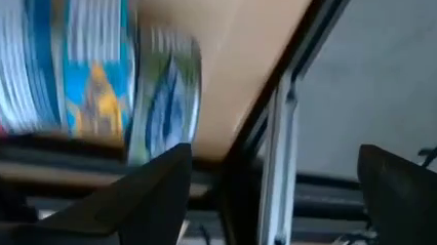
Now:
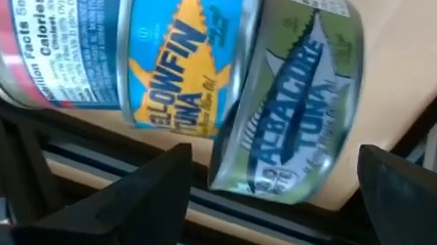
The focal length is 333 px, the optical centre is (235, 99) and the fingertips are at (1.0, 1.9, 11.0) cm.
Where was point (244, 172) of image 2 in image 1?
[144, 149]
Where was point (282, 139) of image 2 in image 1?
[162, 128]
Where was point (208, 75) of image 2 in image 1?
[114, 106]
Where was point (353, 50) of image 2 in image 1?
[194, 71]
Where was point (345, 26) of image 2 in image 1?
[189, 57]
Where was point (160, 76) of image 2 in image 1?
[87, 112]
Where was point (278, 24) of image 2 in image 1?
[150, 65]
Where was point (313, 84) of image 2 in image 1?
[174, 95]
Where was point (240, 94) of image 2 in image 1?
[134, 111]
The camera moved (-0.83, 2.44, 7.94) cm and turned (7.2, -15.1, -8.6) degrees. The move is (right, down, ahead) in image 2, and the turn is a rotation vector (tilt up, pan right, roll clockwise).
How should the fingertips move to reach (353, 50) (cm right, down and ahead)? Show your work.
Match in image 1: (194, 71)
Lens distortion: small
Without the rotation = (194, 71) rotated by (-7.2, 15.1, 8.6) degrees = (284, 114)
Shift in x = 284 − 353 = -69 px
Pixels from centre = 284 − 235 = 49 px
Depth = (focal length × move right − pixels from centre × move ahead) / shift = (333 × (-0.83) − 49 × 7.94) / (-69) = (-276.39 − 389.06) / (-69) = -665.45 / (-69) = 9.6 cm
Right of the camera = (x − centre x) × depth / focal length = (353 − 235) × 9.6 / 333 = 3.4 cm
Down from the camera = (y − centre y) × depth / focal length = (50 − 99) × 9.6 / 333 = -1.4 cm
From the fingertips = (right, down, depth) − fingertips = (3.4, -1.4, 9.6) − (1.0, 1.9, 11.0) = (2.4, -3.3, -1.4) cm
Would the fingertips close on that exact spot? no
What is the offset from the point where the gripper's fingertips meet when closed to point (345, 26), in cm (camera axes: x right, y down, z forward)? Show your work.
Match in image 1: (189, 57)
Lens distortion: small
Without the rotation = (189, 57) rotated by (-7.2, 15.1, 8.6) degrees = (281, 99)
Shift in y = 99 − 26 = 73 px
Pixels from centre = 99 − 99 = 0 px
Depth = (focal length × move down − pixels from centre × move ahead) / shift = (333 × 2.44 − 0 × 7.94) / 73 = (812.52 − 0) / 73 = 812.52 / 73 = 11.1 cm
Right of the camera = (x − centre x) × depth / focal length = (345 − 235) × 11.1 / 333 = 3.7 cm
Down from the camera = (y − centre y) × depth / focal length = (26 − 99) × 11.1 / 333 = -2.4 cm
From the fingertips = (right, down, depth) − fingertips = (3.7, -2.4, 11.1) − (1.0, 1.9, 11.0) = (2.7, -4.3, 0.1) cm
Would the fingertips close on that exact spot? no
